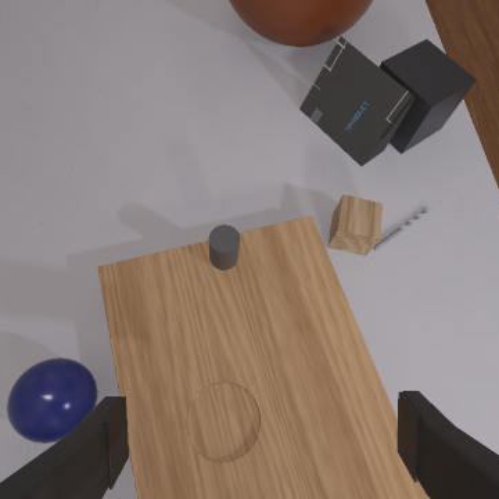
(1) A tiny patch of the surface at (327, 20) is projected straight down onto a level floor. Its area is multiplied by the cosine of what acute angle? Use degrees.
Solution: 82
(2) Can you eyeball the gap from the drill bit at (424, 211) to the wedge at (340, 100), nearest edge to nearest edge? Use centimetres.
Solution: 6
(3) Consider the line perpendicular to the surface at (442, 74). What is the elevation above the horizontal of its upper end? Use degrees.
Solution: 90
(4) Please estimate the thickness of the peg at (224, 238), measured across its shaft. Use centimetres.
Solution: 2
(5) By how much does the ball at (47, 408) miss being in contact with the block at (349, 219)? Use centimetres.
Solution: 18
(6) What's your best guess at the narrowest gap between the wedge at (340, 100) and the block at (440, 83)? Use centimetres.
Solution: 1
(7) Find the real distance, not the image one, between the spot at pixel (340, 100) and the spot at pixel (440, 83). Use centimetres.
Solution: 8
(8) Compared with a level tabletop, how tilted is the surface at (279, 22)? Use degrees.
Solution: 76
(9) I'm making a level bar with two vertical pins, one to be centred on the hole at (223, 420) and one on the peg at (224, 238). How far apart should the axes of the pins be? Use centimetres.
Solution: 10
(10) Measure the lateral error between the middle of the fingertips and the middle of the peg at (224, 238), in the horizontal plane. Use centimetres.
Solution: 10
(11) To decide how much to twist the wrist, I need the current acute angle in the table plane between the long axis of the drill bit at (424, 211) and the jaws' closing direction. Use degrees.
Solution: 36
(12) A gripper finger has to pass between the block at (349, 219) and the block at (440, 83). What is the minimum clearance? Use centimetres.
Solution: 8
